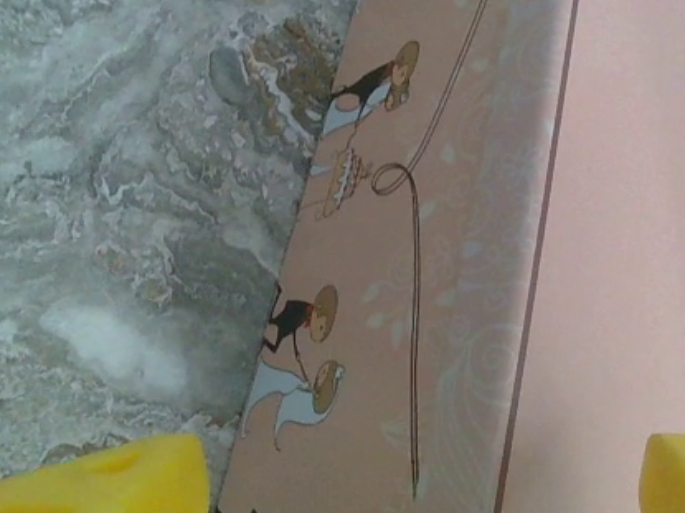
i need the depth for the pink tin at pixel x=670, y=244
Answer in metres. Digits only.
0.122
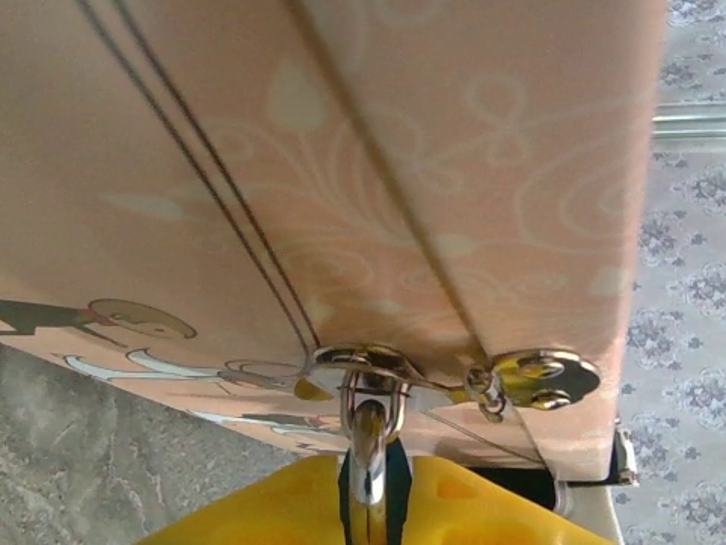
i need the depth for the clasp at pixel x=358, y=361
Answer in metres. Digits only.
0.080
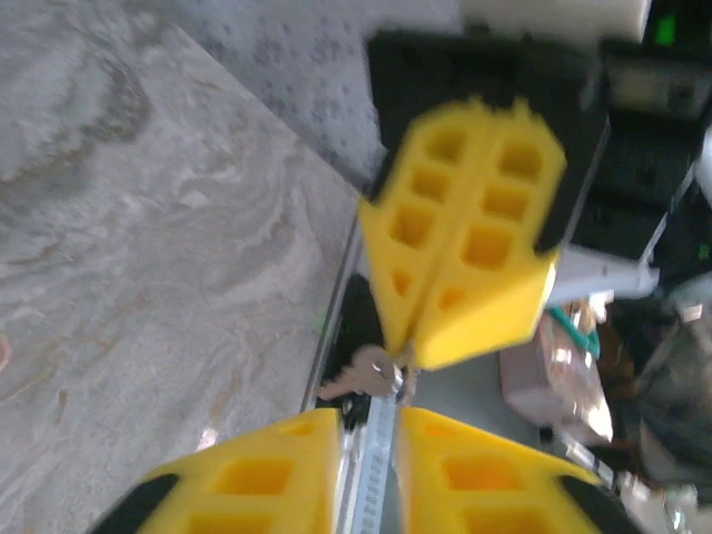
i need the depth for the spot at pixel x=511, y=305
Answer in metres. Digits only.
0.100
